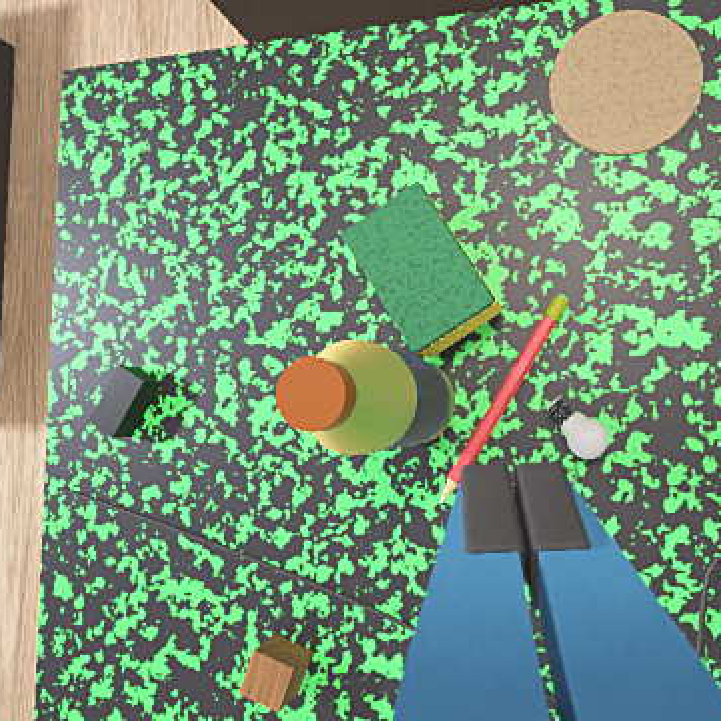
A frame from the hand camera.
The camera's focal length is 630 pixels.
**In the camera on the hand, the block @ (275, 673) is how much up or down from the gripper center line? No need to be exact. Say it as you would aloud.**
Two hundred fifty-seven millimetres down.

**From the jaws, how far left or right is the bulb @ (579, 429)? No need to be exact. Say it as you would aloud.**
Sixty-seven millimetres to the right.

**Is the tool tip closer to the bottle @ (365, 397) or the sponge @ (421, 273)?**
The bottle.

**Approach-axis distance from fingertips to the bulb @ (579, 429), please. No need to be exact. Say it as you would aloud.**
Two hundred twenty-seven millimetres.

